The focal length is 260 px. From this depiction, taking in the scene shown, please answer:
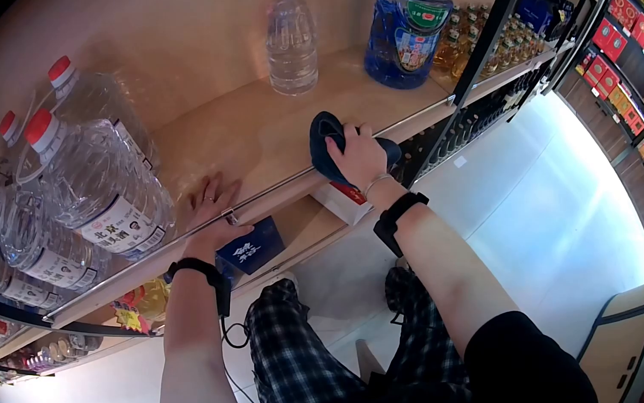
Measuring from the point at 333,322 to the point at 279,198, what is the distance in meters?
0.774

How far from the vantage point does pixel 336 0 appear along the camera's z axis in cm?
51.4

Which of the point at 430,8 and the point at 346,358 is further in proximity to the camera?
the point at 346,358

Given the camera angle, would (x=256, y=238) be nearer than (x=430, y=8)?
No

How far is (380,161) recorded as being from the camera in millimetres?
431

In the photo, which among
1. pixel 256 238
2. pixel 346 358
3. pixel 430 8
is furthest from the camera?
pixel 346 358

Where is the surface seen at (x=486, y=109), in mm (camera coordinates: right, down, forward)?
(953, -510, 1229)

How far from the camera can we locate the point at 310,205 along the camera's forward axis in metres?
1.051

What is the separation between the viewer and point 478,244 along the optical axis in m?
1.270

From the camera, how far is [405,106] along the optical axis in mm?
563

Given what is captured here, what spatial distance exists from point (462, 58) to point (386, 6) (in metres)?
0.293

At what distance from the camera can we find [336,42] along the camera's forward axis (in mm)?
653

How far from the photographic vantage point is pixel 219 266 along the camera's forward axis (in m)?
0.819

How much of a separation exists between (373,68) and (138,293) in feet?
2.973

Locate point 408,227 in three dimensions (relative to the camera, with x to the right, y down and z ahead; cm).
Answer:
(11.7, 3.7, 34.3)

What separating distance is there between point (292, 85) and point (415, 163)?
61.8 centimetres

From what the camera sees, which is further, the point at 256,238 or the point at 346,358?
the point at 346,358

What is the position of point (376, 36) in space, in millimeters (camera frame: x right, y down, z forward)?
(128, -384, 517)

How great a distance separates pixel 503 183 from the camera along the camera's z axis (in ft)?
4.741

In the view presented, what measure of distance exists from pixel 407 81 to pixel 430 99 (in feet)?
0.277

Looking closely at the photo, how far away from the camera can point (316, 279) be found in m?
1.081

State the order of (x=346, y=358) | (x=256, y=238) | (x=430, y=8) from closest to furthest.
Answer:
(x=430, y=8), (x=256, y=238), (x=346, y=358)

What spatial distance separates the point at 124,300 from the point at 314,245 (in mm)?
707
